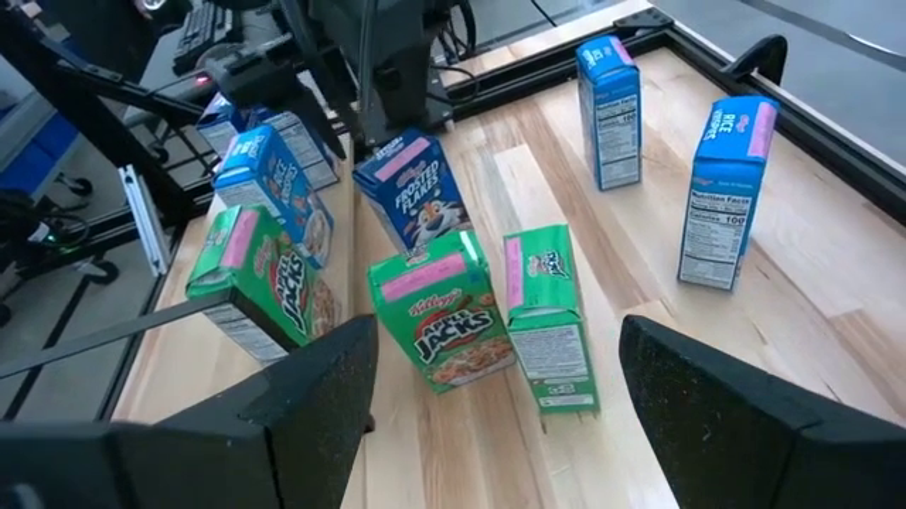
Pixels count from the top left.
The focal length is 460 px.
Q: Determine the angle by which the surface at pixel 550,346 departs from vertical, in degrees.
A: 2 deg
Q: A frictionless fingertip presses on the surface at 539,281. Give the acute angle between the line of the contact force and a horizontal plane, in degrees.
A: 89 deg
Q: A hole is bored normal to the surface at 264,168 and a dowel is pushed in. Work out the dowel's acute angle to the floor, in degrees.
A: 0 deg
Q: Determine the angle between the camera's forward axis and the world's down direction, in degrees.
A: 45 deg
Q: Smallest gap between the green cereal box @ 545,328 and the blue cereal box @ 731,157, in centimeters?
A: 9 cm
